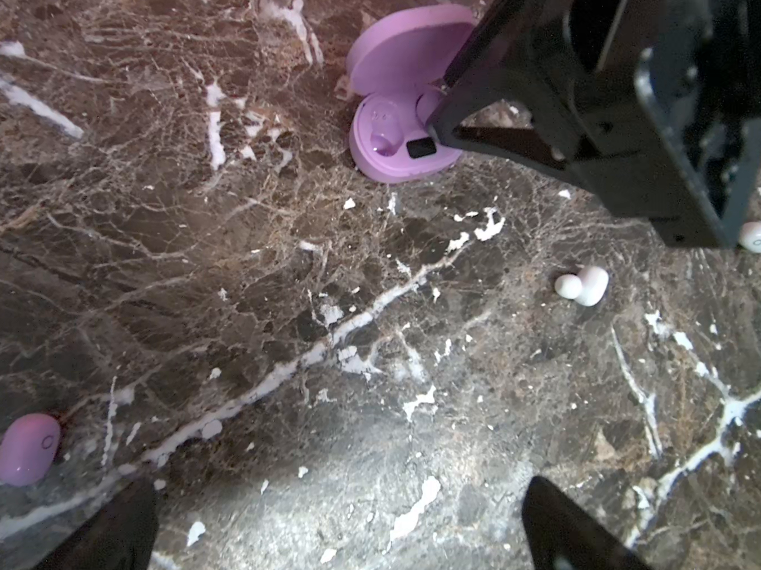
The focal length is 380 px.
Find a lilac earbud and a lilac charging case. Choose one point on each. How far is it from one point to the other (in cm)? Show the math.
Lilac earbud: at (14, 463), depth ≈ 12.3 cm
Lilac charging case: at (400, 55), depth ≈ 15.6 cm
Gap across the image ≈ 19.6 cm
Depth gap = 15.6 - 12.3 = 3.3 cm
Straight-line distance = √(gap across the image² + depth gap²) = √(19.6² + 3.3²) = 19.9 cm
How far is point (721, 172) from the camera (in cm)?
9.1
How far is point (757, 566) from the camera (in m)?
0.22
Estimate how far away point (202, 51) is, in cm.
17.5
